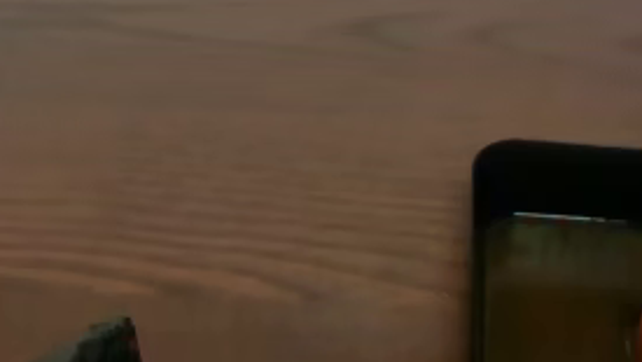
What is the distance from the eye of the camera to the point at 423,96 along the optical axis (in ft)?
1.472

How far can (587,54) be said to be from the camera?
48.7 centimetres

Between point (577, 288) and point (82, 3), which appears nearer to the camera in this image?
point (577, 288)

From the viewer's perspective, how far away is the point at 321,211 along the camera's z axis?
371 mm

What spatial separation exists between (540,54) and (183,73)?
0.231 metres

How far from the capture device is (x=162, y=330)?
318mm

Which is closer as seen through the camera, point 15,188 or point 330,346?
point 330,346

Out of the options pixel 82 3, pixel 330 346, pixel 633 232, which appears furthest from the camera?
pixel 82 3

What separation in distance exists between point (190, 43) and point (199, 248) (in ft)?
0.646

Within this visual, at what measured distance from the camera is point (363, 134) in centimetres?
42.2

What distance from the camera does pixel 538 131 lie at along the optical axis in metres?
0.417

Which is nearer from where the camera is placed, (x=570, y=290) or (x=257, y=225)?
(x=570, y=290)

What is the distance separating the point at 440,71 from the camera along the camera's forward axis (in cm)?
47.4

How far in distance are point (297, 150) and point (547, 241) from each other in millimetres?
141

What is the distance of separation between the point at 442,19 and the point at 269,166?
8.03 inches

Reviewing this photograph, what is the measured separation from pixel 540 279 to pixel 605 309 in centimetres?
3.0

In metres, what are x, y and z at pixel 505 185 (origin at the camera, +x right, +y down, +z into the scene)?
(0.086, 0.002, 0.348)

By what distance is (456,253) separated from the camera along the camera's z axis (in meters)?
0.346

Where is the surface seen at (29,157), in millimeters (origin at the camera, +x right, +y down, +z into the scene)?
(-148, -13, 412)

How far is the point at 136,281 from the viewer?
13.37 inches

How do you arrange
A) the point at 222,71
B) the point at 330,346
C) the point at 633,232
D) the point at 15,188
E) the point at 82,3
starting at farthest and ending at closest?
the point at 82,3
the point at 222,71
the point at 15,188
the point at 633,232
the point at 330,346

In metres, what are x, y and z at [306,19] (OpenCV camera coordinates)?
(-0.009, -0.114, 0.533)

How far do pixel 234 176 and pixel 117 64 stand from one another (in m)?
0.141
